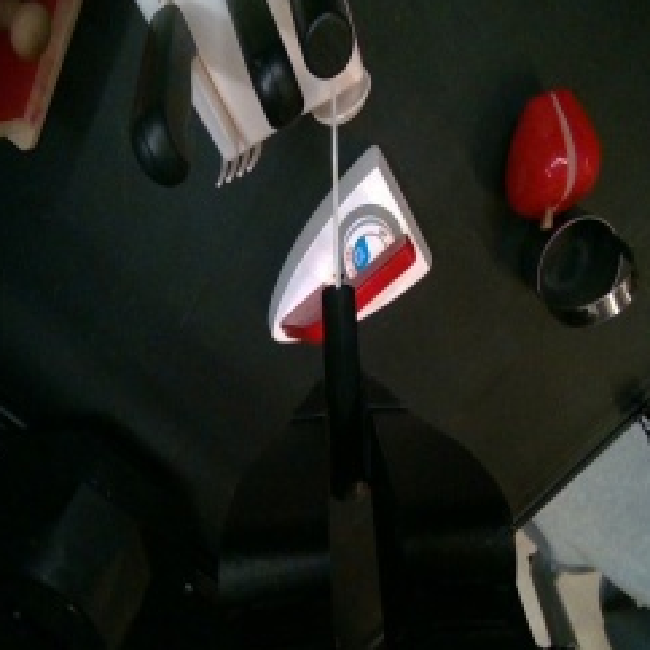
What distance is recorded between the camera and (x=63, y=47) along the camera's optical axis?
0.266 m

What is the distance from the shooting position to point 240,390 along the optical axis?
0.354m

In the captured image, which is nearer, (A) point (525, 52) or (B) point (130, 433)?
(A) point (525, 52)

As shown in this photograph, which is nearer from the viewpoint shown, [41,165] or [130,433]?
[41,165]

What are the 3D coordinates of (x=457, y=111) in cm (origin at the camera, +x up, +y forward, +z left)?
(10.6, 27.9, -8.8)

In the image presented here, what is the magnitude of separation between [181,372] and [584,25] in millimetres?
340

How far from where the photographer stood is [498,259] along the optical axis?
311 millimetres

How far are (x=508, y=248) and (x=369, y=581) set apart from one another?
0.938 ft

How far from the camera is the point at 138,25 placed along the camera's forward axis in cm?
26.8

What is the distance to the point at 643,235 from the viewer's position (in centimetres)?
30.1

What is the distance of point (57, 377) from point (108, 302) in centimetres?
7.8

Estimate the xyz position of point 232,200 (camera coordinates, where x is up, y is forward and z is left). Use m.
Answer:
(0.067, 0.303, 0.066)

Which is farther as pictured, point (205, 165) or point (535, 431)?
point (535, 431)

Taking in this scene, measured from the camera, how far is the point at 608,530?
53.7 cm

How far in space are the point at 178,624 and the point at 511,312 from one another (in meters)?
0.393

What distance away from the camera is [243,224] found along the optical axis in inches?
12.13

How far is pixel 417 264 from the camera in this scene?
289 millimetres
